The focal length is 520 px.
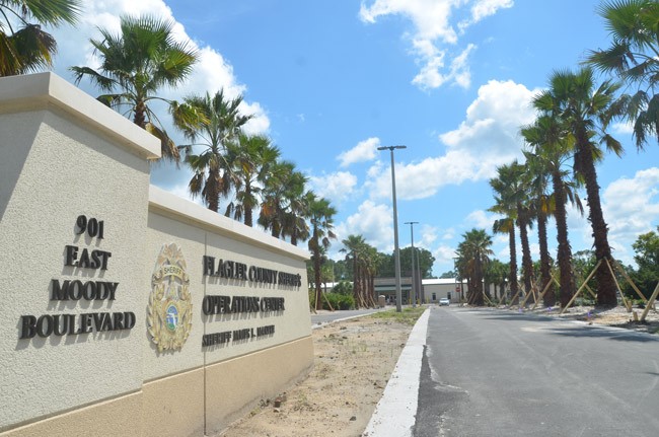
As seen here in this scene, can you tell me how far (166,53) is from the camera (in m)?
14.3

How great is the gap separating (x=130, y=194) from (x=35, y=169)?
39.7 inches

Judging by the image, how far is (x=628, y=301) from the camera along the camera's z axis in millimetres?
22656

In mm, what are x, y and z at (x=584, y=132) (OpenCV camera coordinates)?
(12586, -4254, 25672)

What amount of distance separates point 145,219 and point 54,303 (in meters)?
1.24

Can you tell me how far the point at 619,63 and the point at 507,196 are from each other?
2601cm

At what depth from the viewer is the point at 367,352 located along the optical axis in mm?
13031

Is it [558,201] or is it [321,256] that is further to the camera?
[321,256]

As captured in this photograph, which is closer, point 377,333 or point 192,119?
point 192,119

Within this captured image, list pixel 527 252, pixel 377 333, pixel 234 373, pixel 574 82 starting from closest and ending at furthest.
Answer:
pixel 234 373
pixel 377 333
pixel 574 82
pixel 527 252

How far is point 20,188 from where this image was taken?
10.5ft

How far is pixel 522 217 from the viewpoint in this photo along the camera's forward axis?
137ft

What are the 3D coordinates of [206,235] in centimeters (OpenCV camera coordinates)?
(-143, 20, 604)

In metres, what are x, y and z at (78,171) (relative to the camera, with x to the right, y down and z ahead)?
(-1.79, -0.33, 3.71)

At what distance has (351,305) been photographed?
201ft

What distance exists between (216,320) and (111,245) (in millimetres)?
2350

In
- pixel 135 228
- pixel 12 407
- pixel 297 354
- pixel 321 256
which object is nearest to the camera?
pixel 12 407

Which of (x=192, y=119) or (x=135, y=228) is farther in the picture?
(x=192, y=119)

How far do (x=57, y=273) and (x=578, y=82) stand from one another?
27357mm

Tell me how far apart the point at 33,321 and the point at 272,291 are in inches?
200

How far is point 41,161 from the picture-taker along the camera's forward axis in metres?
3.38

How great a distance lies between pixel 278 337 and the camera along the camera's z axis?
8.23 m

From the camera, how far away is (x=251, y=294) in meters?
7.35
